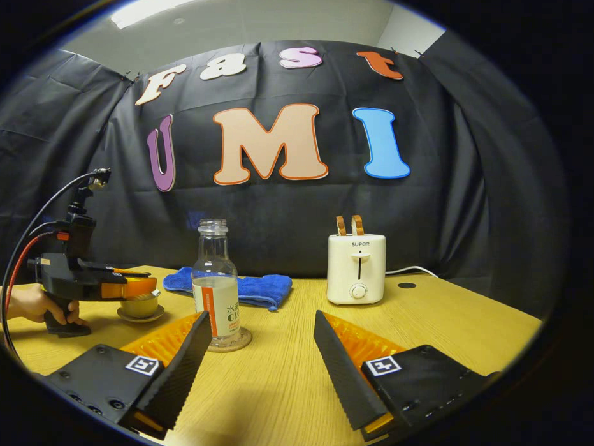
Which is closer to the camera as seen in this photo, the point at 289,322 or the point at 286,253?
the point at 289,322

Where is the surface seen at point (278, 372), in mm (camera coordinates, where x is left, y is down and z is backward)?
(15, 213, -193)

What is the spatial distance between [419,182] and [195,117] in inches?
36.18

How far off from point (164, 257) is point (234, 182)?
0.46 m

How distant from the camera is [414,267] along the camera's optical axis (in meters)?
0.65

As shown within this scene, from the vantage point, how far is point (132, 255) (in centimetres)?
71.2

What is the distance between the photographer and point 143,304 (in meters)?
0.25

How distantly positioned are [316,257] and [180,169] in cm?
63.2

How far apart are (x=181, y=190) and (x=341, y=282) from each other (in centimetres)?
65.9

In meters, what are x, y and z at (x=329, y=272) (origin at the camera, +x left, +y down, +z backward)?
(-0.079, 0.131, -0.468)

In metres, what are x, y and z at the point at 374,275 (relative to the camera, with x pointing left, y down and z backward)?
(-0.177, 0.130, -0.421)

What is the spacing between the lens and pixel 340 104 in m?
0.65

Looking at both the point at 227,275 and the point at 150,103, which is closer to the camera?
the point at 227,275

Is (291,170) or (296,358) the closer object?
(296,358)

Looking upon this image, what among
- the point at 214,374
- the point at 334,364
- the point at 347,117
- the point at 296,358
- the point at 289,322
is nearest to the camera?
the point at 334,364

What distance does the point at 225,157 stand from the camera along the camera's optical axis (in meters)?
0.66

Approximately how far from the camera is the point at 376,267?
0.42m

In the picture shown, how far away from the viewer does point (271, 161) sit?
0.66 meters

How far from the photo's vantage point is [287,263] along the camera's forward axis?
68.1 cm

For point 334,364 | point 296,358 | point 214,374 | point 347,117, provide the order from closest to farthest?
point 334,364, point 214,374, point 296,358, point 347,117

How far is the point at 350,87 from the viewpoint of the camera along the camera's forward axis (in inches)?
25.35

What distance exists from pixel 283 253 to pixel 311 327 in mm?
365

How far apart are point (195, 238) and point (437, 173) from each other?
96.2 centimetres
